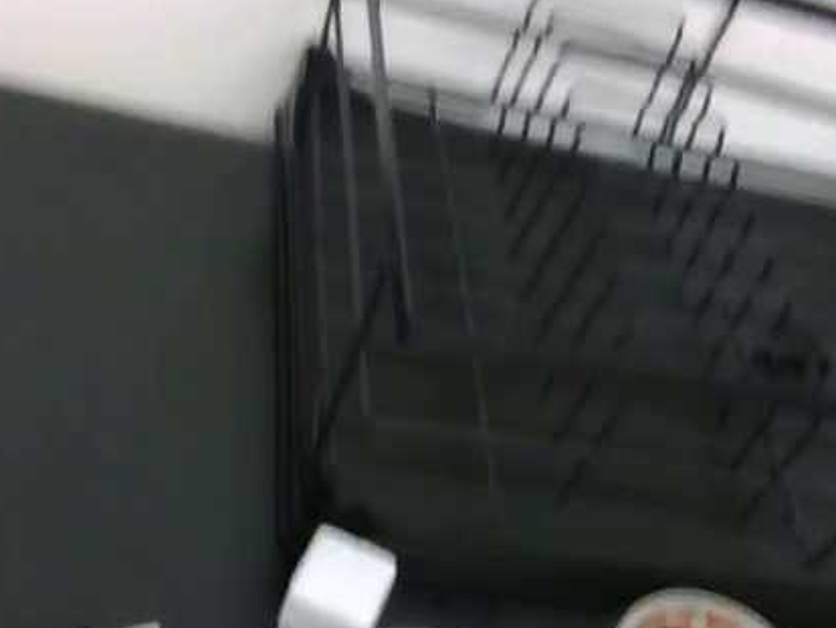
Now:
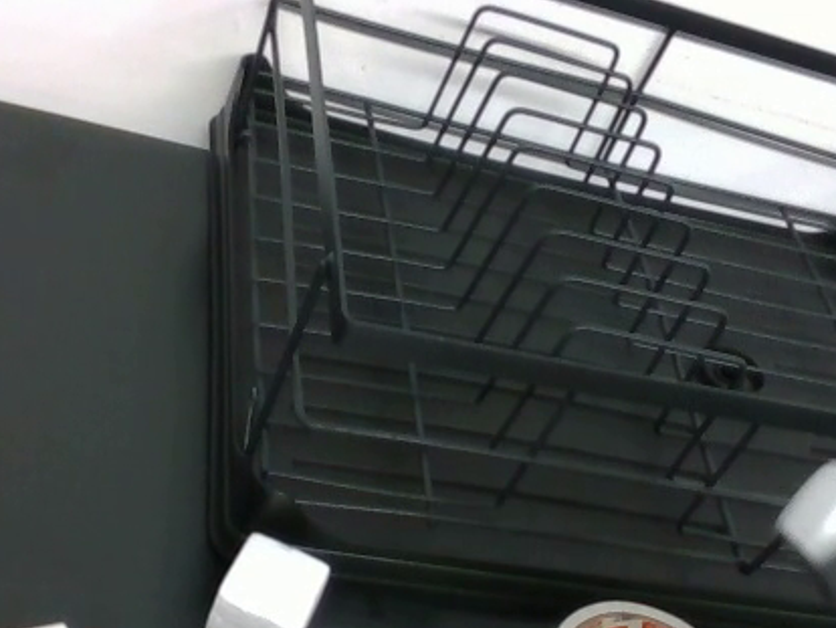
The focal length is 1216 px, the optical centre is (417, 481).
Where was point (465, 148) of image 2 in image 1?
[528, 134]
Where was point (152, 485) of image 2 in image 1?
[224, 482]
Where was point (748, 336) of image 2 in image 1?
[815, 320]
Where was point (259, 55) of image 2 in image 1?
[323, 45]
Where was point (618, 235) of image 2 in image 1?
[682, 219]
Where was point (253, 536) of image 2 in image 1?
[321, 528]
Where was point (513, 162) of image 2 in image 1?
[576, 147]
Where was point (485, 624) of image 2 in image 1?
[550, 618]
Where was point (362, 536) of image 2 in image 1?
[428, 528]
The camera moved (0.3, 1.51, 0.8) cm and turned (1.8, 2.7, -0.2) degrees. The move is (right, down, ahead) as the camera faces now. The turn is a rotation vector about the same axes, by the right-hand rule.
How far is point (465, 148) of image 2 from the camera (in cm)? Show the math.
Match in image 1: (528, 134)
Lens distortion: small
With the camera's turn undone = (528, 134) rotated by (-1.8, -2.7, 0.2) degrees = (471, 176)
Shift in y = 176 - 148 = 28 px
Pixels from centre = 176 - 481 = -305 px
Depth = (focal length × move down - pixels from centre × move ahead) / shift = (1216 × 1.51 - (-305) × 0.8) / 28 = (1836.16 - (-244)) / 28 = 2080.16 / 28 = 74.3 cm
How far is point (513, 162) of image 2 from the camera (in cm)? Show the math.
Match in image 1: (576, 147)
Lens distortion: small
With the camera's turn undone = (576, 147) rotated by (-1.8, -2.7, 0.2) degrees = (518, 190)
Shift in y = 190 - 162 = 28 px
Pixels from centre = 190 - 481 = -291 px
Depth = (focal length × move down - pixels from centre × move ahead) / shift = (1216 × 1.51 - (-291) × 0.8) / 28 = (1836.16 - (-232.8)) / 28 = 2068.96 / 28 = 73.9 cm
